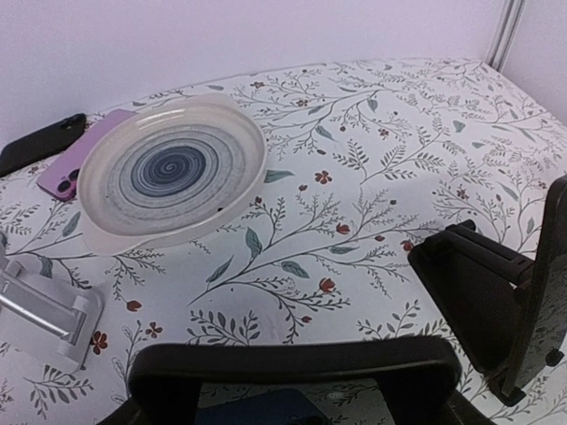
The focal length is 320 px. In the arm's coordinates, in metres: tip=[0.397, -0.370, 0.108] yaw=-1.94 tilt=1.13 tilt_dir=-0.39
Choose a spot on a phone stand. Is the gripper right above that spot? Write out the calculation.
Phone stand: at (517, 287)
Where the gripper would land: (296, 380)
Error right in the picture ≈ 0.132 m
Error up in the picture ≈ 0.048 m
Picture right, in the arm's axes = (cos(yaw), sin(yaw)) = (cos(-1.94), sin(-1.94)) = (-0.361, -0.933)
Picture up, in the arm's axes = (-sin(yaw), cos(yaw)) = (0.933, -0.361)
Move = error right × picture right + error up × picture up = 0.132 × (-0.361, -0.933) + 0.048 × (0.933, -0.361) = (-0.003, -0.140) m
Goal = tip + move = (0.397, -0.370) + (-0.003, -0.140) = (0.394, -0.510) m
Distance to move = √((-0.003)² + (-0.140)²) = 0.140 m
Lined up (within 0.02 m)? 0.140 ≥ 0.02, so no
